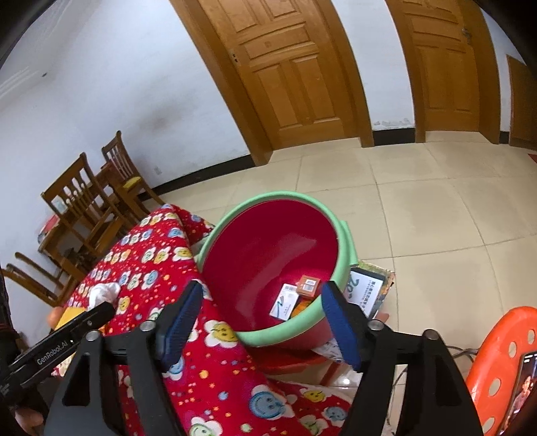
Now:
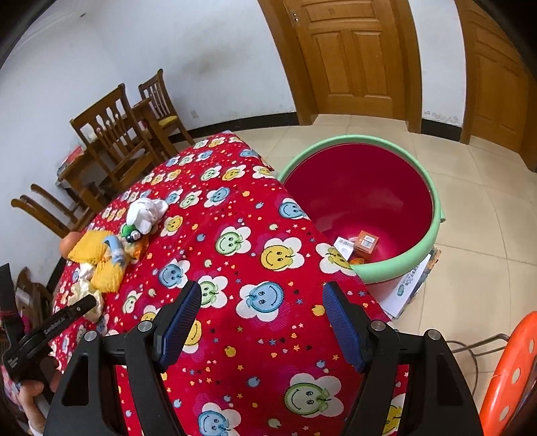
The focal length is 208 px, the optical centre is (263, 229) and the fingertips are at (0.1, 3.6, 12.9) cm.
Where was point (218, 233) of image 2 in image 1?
[148, 313]
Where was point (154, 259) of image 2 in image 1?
[113, 333]
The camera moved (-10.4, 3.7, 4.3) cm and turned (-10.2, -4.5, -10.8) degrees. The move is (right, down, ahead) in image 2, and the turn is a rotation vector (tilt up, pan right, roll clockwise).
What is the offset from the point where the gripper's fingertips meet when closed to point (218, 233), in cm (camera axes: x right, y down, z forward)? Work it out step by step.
Match in image 1: (148, 313)
Lens distortion: too large to triangulate
Estimated depth ≈ 22.3 cm
Right of the camera = (x - centre x) · depth / focal length = (218 - 263) · 22.3 / 208 = -4.8 cm
Down from the camera = (y - centre y) · depth / focal length = (233 - 229) · 22.3 / 208 = 0.4 cm
From the fingertips = (right, down, depth) - fingertips = (-4.8, 0.4, 22.3) - (0.1, 3.6, 12.9) = (-4.9, -3.2, 9.4) cm
Would closing now pinch that exact spot? no
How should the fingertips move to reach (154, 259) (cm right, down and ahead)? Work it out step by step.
Match in image 1: (113, 333)
Lens distortion: too large to triangulate
Estimated depth ≈ 23.5 cm
Right of the camera ≈ -13.8 cm
Down from the camera ≈ 3.8 cm
From the fingertips = (right, down, depth) - fingertips = (-13.8, 3.8, 23.5) - (0.1, 3.6, 12.9) = (-13.9, 0.2, 10.6) cm
Would closing now pinch that exact spot? no
